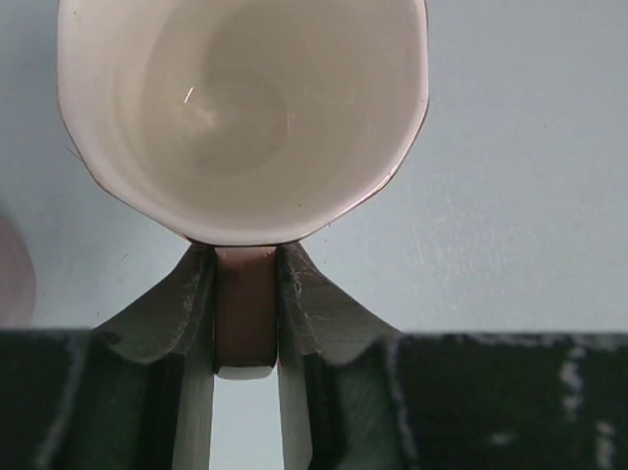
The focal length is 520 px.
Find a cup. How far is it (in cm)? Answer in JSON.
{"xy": [243, 93], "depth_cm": 19.9}
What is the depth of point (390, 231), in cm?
24.7
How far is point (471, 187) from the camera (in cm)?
25.1
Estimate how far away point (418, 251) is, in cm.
24.8
